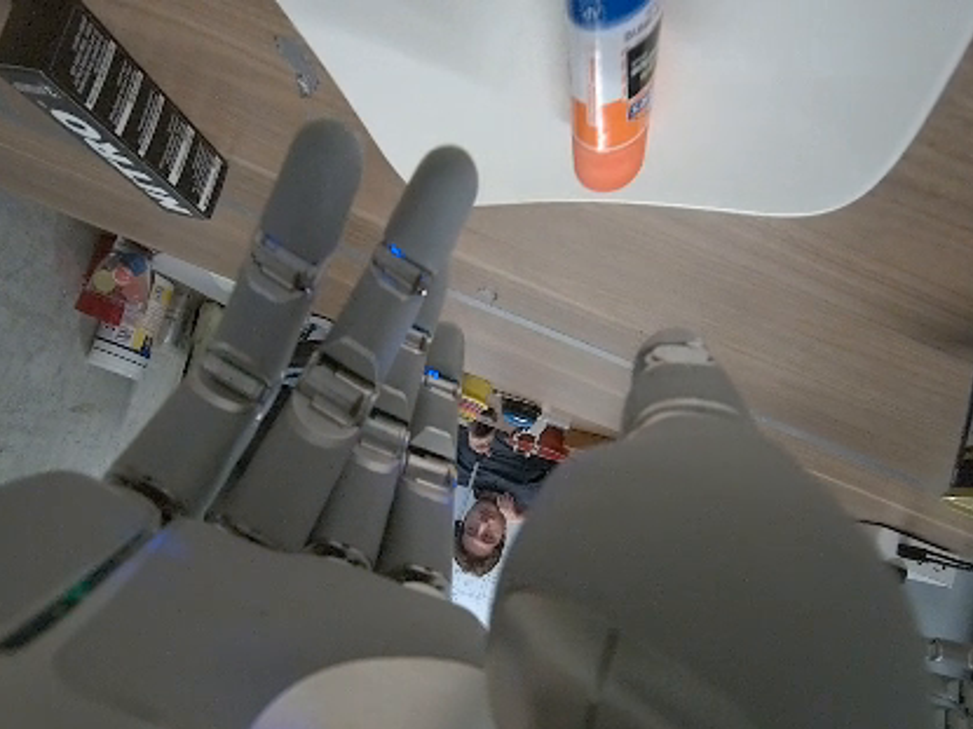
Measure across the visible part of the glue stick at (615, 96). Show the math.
Actual size ≈ 2.4 cm
Endpoints: (573, 96), (650, 96)
Size in the image = 650 − 573 = 77 px
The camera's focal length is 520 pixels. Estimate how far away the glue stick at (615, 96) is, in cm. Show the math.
Distance from the camera = focal length × actual size / size in the image = 520 × 2.4 / 77 = 16.2 cm
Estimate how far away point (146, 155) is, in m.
0.318
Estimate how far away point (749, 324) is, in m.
0.344
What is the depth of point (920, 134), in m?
0.180
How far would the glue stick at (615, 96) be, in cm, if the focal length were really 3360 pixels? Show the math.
Distance from the camera = focal length × actual size / size in the image = 3360 × 2.4 / 77 = 104.7 cm
